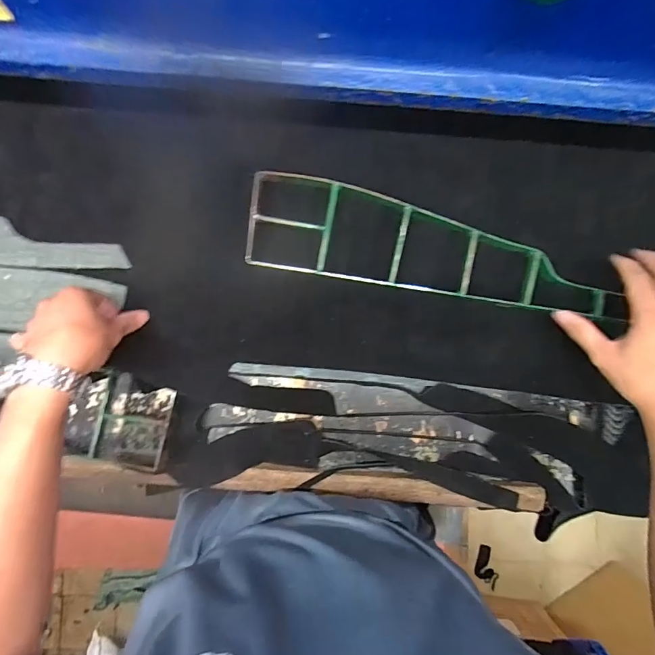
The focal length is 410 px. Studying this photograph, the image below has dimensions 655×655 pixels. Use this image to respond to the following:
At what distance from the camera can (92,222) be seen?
504mm

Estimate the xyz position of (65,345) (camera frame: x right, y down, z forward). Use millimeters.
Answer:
(-235, 17, 363)

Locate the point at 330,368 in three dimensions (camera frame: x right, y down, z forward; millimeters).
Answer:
(4, 49, 488)

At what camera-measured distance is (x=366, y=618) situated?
0.241 metres

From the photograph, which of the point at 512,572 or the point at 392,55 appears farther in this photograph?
the point at 512,572

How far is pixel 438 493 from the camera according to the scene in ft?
1.618

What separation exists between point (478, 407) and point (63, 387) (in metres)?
0.458

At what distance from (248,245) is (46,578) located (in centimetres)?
35.1

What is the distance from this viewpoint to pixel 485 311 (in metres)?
0.468

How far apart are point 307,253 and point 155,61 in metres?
0.230

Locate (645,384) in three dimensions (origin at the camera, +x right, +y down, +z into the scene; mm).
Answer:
(311, 57, 396)

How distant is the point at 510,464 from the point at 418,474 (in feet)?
0.408

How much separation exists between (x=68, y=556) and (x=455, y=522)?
1.430 m

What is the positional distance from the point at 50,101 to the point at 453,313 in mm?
522

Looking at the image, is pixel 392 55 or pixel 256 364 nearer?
pixel 392 55

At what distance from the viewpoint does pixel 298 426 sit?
50.0 cm

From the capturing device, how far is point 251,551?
12.70 inches

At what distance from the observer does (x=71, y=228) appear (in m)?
0.505

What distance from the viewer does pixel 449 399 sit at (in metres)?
0.516

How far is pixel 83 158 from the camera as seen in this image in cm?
48.6

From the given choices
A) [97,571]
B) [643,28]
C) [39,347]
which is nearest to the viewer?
[39,347]

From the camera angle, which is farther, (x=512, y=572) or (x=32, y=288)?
(x=512, y=572)

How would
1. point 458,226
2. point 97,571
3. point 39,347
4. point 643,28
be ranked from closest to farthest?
point 39,347 → point 458,226 → point 643,28 → point 97,571
